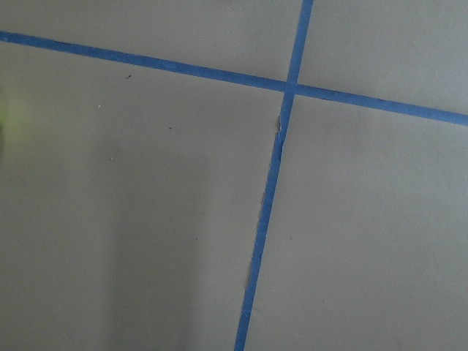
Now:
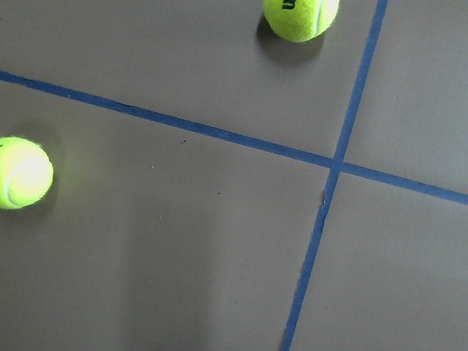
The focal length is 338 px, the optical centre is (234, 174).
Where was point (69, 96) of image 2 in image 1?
[5, 39]
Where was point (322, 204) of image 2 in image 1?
[278, 130]
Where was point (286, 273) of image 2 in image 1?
[247, 205]
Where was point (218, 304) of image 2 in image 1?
[180, 243]
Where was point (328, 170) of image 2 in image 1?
[282, 94]
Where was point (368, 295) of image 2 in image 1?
[333, 220]
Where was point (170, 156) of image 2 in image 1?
[116, 94]
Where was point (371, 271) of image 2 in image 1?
[334, 196]
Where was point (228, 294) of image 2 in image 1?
[190, 232]
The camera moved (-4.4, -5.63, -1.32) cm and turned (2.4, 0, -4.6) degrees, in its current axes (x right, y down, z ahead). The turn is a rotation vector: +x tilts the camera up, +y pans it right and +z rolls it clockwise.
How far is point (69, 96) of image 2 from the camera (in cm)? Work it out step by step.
In image 1: (5, 39)
Lens distortion: small
Corrected for the turn = (5, 39) rotated by (-2.4, 0, 4.6) degrees = (20, 38)
Shift in y = 38 - 96 = -58 px
Pixels from centre = 38 - 174 = -136 px
Depth = (focal length · move down - pixels from centre · move ahead) / shift = (338 · (-5.63) - (-136) · (-1.32)) / (-58) = (-1902.94 - 179.52) / (-58) = -2082.46 / (-58) = 35.9 cm
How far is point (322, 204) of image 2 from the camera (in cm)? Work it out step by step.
In image 1: (278, 130)
Lens distortion: small
Corrected for the turn = (278, 130) rotated by (-2.4, 0, 4.6) degrees = (281, 148)
Shift in y = 148 - 204 = -56 px
Pixels from centre = 148 - 174 = -26 px
Depth = (focal length · move down - pixels from centre · move ahead) / shift = (338 · (-5.63) - (-26) · (-1.32)) / (-56) = (-1902.94 - 34.32) / (-56) = -1937.26 / (-56) = 34.6 cm
